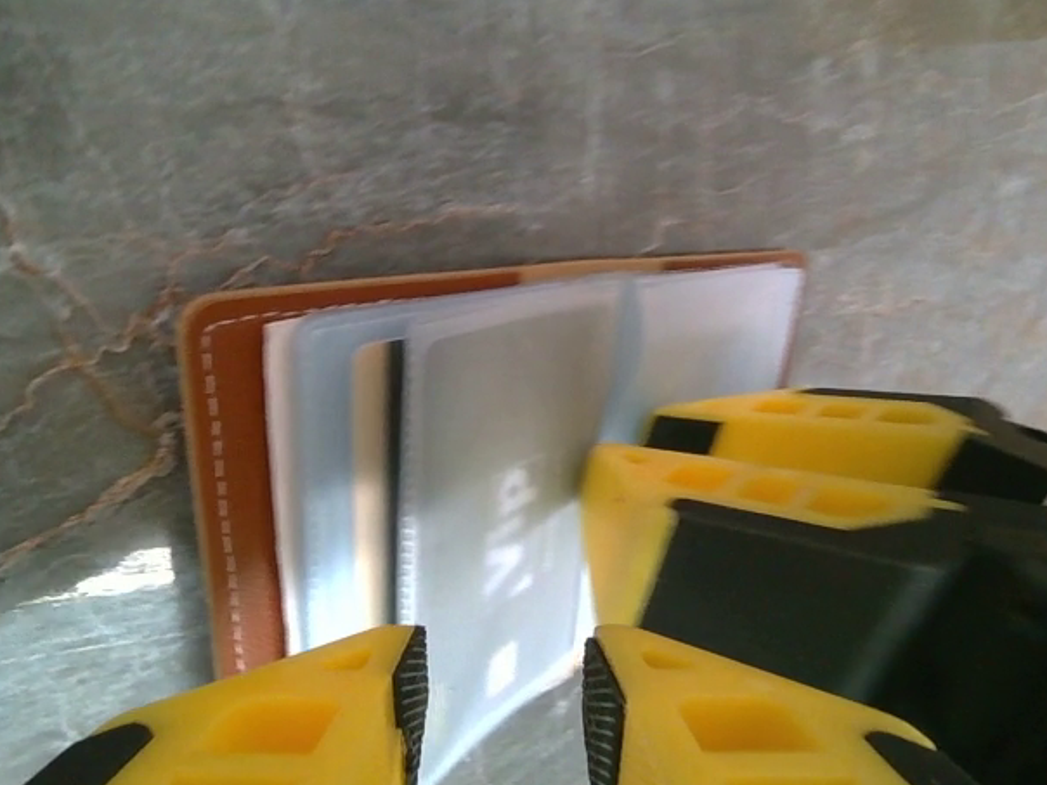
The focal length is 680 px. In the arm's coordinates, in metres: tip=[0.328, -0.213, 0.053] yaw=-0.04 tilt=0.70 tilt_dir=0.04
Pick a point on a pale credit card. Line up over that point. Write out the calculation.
Pale credit card: at (505, 524)
Going straight down, the gripper lands at: (392, 558)
Error right in the picture ≈ 0.024 m
Error up in the picture ≈ -0.004 m
Picture right, in the arm's axes = (cos(yaw), sin(yaw)) = (cos(-0.04), sin(-0.04)) = (0.999, -0.040)
Picture up, in the arm's axes = (-sin(yaw), cos(yaw)) = (0.040, 0.999)
Move = error right · picture right + error up · picture up = 0.024 · (0.999, -0.040) + (-0.004) · (0.040, 0.999) = (0.024, -0.005) m
New position = tip + move = (0.328, -0.213) + (0.024, -0.005) = (0.352, -0.218) m
Distance to move = √(0.024² + (-0.005)²) = 0.025 m
Lined up before moving (within 0.02 m)? 0.025 ≥ 0.02, so no
